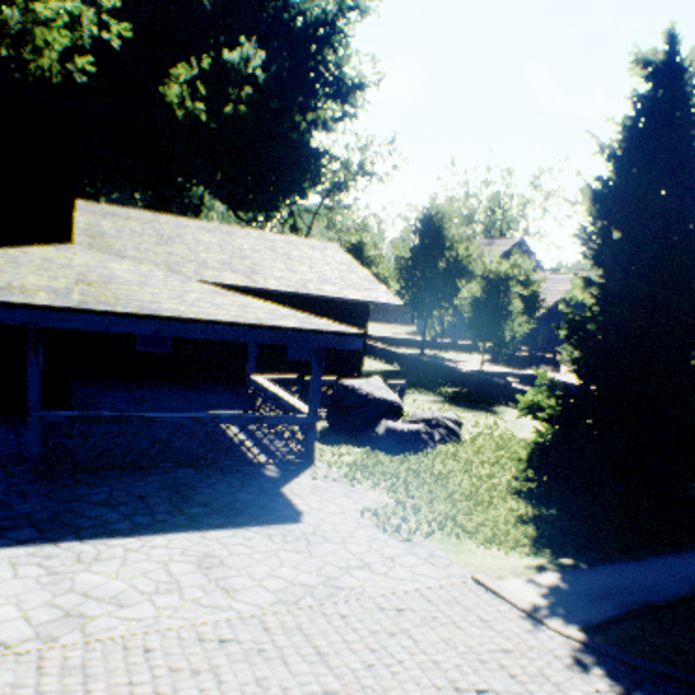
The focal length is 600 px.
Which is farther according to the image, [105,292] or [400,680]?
[105,292]

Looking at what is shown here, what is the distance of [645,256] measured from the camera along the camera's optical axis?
1317cm

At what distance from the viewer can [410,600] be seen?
287 inches

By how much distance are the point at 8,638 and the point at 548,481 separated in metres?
10.6

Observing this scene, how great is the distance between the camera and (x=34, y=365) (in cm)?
1060

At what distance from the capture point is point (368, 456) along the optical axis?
13759 mm

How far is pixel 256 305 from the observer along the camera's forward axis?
41.4ft

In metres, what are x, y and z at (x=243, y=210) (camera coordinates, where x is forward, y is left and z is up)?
(63.64, 9.99, 13.46)

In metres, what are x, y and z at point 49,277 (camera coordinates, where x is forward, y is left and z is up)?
(11.55, 5.23, 1.17)

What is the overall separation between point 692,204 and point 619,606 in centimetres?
938

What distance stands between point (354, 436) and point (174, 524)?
23.1 feet

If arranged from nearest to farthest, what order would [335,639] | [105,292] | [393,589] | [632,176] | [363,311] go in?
1. [335,639]
2. [393,589]
3. [105,292]
4. [632,176]
5. [363,311]

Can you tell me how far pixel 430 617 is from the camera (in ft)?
22.6

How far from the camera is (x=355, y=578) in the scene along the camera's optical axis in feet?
25.6

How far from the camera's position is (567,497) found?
11.9 metres

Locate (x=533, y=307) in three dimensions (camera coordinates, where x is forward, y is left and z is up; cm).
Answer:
(4436, -1420, 291)

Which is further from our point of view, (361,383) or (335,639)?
(361,383)

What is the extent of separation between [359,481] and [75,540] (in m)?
5.33

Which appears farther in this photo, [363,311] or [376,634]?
[363,311]

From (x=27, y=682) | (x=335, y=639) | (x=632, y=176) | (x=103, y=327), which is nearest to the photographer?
(x=27, y=682)

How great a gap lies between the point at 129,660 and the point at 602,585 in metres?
6.13

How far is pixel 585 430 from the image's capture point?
11408mm

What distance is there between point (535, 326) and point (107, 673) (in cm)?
4542
